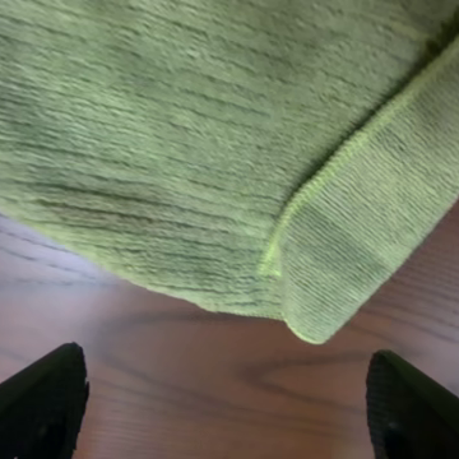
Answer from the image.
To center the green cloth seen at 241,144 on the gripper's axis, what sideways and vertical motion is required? right 7 mm, up 30 mm
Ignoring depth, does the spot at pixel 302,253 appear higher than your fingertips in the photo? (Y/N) Y
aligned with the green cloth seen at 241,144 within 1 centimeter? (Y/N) N
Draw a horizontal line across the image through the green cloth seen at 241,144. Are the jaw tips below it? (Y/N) Y
